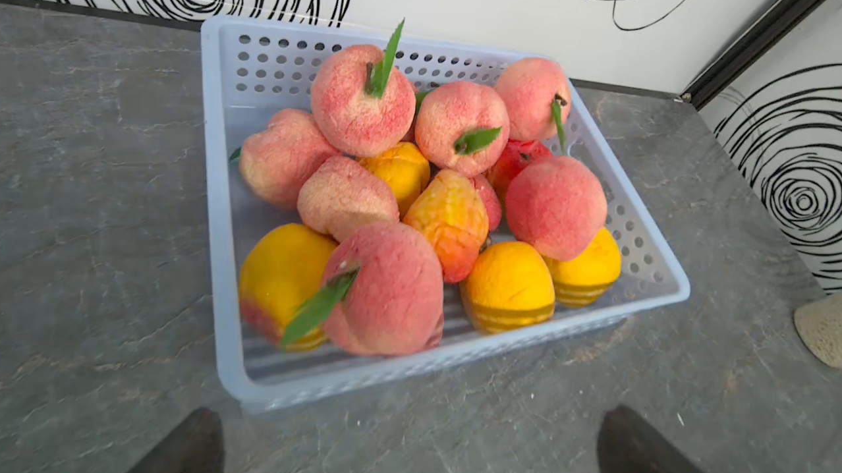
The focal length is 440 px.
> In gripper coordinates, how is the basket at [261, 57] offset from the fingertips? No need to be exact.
Left: 12 centimeters, up: 1 centimeter, forward: 30 centimeters.
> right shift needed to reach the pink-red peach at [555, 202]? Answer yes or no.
Yes.
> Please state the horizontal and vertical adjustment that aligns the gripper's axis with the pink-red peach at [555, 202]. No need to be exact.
You'd move 10 centimeters to the right and 7 centimeters down.
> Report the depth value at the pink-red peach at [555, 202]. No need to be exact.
31 centimeters.
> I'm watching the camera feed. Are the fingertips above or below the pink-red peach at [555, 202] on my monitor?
The fingertips appear below the pink-red peach at [555, 202] in the camera image.
